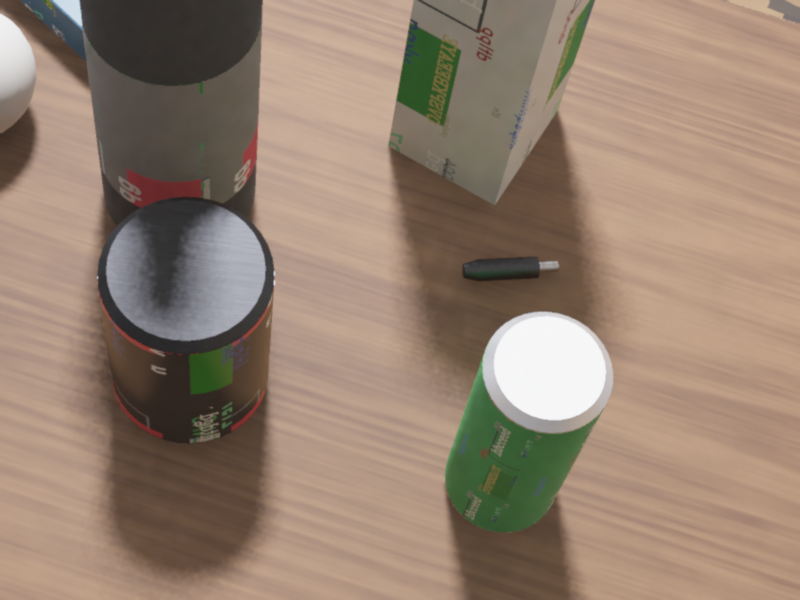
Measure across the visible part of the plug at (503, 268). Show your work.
Actual size ~ 4.9 cm
Edges: (462, 271), (559, 266)
Apparent size = sqrt((559 - 462)**2 + (271 - 266)**2) = 97 px
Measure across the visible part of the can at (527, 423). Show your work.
Actual size ~ 5.1 cm
Edges: (470, 395), (580, 450)
Apparent size = sqrt((580 - 470)**2 + (450 - 395)**2) = 123 px
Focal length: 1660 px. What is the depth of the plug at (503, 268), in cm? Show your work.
Distance = focal length * actual size / apparent size = 1660 * 4.9 / 97 = 83.9 cm
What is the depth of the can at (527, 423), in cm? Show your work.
Distance = focal length * actual size / apparent size = 1660 * 5.1 / 123 = 68.8 cm
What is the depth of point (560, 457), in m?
0.683
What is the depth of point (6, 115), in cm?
80.2
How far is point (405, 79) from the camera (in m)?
0.798
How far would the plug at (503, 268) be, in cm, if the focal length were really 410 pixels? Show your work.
Distance = focal length * actual size / apparent size = 410 * 4.9 / 97 = 20.7 cm
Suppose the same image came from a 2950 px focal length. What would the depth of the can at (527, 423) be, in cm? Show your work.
Distance = focal length * actual size / apparent size = 2950 * 5.1 / 123 = 122.3 cm
